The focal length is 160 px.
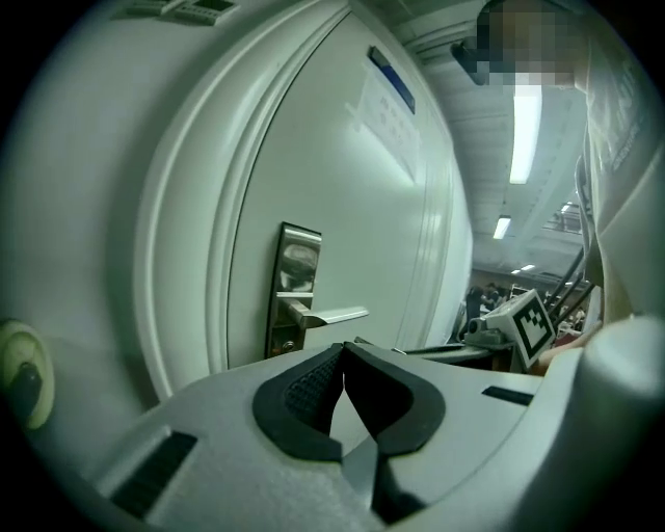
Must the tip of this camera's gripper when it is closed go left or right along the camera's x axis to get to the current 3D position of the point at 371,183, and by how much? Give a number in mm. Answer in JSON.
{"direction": "right", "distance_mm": 74}

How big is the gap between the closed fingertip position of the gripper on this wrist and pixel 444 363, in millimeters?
116

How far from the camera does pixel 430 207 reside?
59.3 cm

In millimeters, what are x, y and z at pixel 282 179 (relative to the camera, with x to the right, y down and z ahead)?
(-76, -124, 203)

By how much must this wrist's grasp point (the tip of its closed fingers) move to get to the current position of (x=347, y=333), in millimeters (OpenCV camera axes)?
(21, 107, 246)

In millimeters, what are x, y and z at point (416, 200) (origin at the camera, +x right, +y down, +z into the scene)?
(282, -229, 489)

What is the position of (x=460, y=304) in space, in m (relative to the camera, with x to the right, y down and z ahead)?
(2.415, 0.758, 2.507)

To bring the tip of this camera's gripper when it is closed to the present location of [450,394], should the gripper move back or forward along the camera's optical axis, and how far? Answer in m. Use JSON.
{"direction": "back", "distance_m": 0.068}

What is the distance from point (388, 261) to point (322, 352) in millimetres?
367

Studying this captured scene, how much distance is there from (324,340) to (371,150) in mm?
437

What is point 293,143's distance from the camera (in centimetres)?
20.0

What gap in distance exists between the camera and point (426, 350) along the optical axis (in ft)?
0.553

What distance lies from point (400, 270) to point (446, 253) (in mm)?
547

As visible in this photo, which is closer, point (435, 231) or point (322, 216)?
point (322, 216)

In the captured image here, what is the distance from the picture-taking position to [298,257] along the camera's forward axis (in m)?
0.233

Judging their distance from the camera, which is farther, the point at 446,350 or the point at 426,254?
the point at 426,254

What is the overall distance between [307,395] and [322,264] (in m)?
0.225

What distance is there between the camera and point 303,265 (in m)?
0.240

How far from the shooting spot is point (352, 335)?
370 mm

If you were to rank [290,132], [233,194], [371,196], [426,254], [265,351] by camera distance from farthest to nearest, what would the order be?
1. [426,254]
2. [371,196]
3. [265,351]
4. [290,132]
5. [233,194]

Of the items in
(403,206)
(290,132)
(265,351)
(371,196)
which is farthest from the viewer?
(403,206)

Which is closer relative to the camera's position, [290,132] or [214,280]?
[214,280]

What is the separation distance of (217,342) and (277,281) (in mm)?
123

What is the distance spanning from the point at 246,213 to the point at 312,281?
14.0 centimetres

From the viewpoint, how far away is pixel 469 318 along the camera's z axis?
175.0 cm

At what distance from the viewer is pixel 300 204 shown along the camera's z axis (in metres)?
0.230

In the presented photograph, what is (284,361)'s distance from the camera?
77 millimetres
